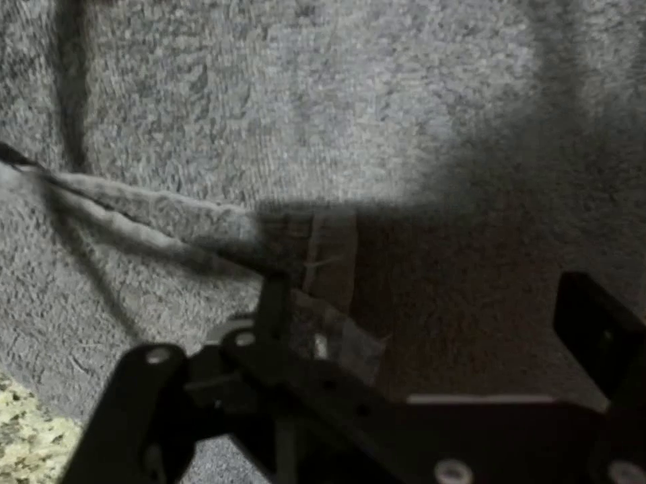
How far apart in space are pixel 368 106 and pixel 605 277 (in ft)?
0.43

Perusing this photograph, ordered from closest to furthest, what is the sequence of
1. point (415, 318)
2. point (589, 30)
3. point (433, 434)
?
point (433, 434), point (589, 30), point (415, 318)

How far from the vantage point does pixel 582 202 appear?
0.20m

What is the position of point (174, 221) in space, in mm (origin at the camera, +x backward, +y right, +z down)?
(-186, -55, -8)

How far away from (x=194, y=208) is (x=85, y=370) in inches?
3.43

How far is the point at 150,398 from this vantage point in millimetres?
93

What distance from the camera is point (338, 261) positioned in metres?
0.20

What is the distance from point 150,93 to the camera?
0.18 m

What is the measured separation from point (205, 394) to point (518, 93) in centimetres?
15.3

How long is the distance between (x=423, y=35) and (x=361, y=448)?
148mm

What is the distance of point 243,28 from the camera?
0.17 meters

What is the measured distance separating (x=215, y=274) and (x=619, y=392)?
0.457ft

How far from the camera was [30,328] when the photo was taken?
0.20 meters

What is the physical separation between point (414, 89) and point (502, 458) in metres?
0.14

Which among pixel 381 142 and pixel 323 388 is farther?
pixel 381 142

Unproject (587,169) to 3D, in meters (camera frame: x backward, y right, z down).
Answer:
(-0.197, 0.107, -0.030)

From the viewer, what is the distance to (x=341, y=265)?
197 mm

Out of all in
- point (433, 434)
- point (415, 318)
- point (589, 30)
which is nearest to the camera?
point (433, 434)

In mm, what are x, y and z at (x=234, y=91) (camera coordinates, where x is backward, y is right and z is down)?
(-179, -32, -55)

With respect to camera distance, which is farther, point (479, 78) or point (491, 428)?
point (479, 78)

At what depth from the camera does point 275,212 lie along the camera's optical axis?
193 mm

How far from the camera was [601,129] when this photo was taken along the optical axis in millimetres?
191

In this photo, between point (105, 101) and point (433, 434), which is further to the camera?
point (105, 101)
